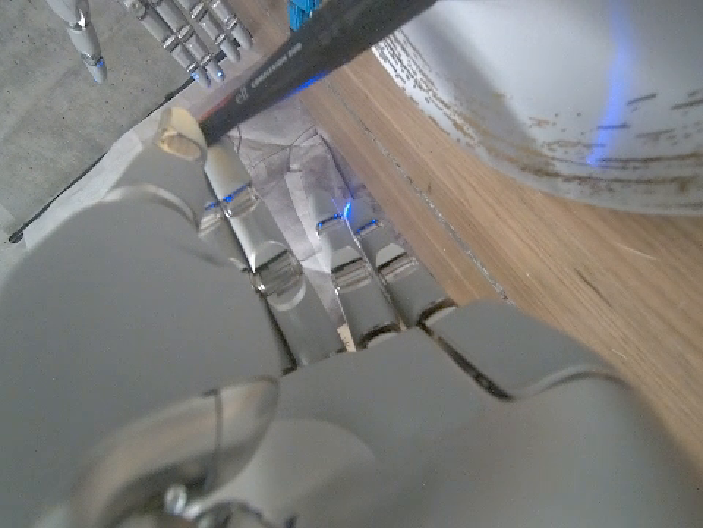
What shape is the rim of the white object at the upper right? Its visible edge is curved, as if it were round.
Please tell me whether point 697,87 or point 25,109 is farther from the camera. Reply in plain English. Out of point 697,87 and point 25,109, the one further from the camera is point 25,109.
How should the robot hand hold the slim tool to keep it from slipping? It should pinch the handle firmly but gently between its thumb and fingers, keeping it steady.
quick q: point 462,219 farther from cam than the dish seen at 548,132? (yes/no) Yes.
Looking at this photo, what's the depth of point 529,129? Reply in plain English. By my estimate, point 529,129 is 0.136 meters from the camera.
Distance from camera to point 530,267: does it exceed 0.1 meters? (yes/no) Yes.
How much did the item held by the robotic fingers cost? The photo can't show what it cost, so I can't tell.
